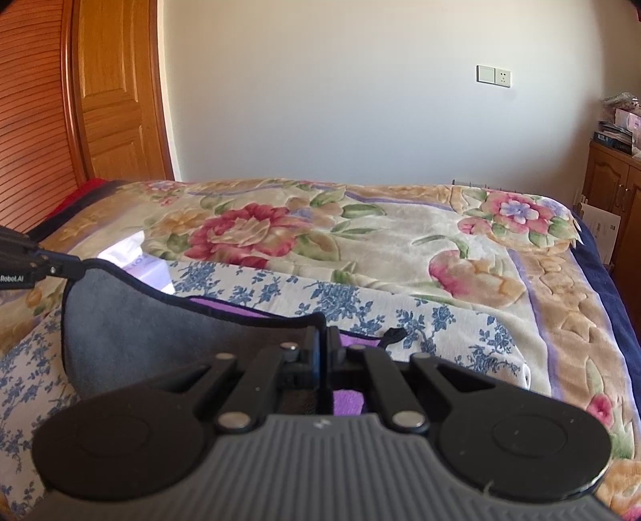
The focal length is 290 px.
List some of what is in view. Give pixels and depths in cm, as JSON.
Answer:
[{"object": "wooden door", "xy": [112, 88], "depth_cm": 110.8}, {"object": "towel", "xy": [132, 332], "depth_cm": 18.9}, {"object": "blue-flowered white cloth", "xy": [361, 304], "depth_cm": 35.2}]

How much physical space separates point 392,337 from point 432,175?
48.80 inches

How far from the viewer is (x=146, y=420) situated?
50mm

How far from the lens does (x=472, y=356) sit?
262 mm

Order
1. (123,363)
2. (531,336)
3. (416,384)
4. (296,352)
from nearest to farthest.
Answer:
(416,384) → (296,352) → (123,363) → (531,336)

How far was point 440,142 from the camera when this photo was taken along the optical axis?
123.8 cm

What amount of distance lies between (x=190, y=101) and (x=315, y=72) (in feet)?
2.675

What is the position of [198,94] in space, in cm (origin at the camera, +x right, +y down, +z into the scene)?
(-74.2, -100.5, 145.1)

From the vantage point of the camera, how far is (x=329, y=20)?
1.062 metres

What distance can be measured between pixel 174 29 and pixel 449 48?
1579 mm

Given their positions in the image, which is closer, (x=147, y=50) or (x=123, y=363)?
(x=123, y=363)

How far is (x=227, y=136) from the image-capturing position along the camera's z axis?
1553mm

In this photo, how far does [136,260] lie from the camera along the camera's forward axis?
14.16 inches

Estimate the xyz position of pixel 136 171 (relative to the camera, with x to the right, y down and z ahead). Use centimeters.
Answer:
(-110.6, -54.2, 145.3)

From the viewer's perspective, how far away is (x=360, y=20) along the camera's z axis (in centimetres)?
102.7

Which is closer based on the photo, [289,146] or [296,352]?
[296,352]

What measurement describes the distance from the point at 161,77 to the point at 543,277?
2.085 metres

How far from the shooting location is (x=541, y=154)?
107.1 cm
